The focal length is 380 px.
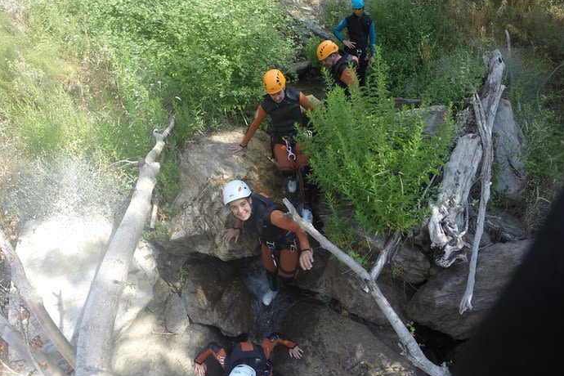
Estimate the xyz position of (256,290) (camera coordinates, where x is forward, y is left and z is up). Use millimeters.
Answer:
(5752, 386, -1536)

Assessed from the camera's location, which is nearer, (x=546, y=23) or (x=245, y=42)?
(x=245, y=42)

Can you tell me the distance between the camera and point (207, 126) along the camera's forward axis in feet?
19.5

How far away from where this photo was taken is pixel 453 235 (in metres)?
4.06

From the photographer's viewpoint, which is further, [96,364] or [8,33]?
[8,33]

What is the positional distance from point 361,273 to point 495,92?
11.3 feet

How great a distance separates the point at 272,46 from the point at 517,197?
402 cm

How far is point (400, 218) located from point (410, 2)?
17.7 feet

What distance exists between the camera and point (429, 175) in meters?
4.65

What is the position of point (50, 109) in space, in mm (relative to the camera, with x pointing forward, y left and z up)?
(5738, 3469, 1180)

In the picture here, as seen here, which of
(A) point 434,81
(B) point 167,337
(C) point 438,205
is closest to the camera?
(C) point 438,205

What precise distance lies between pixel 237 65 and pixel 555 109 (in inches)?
189

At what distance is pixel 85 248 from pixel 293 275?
9.02ft

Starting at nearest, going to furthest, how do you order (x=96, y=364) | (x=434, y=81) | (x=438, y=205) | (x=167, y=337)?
(x=96, y=364) < (x=438, y=205) < (x=167, y=337) < (x=434, y=81)

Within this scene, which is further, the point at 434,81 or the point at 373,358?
the point at 434,81

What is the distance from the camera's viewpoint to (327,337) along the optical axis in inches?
191

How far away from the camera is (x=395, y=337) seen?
184 inches

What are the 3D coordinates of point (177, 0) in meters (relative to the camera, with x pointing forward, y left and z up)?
(6.30, 1.71, 3.07)

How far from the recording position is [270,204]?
4.53 m

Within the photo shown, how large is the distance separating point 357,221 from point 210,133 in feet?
8.94

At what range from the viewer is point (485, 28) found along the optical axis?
7435mm

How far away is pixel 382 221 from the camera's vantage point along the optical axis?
4.20 meters

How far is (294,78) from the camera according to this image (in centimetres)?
699
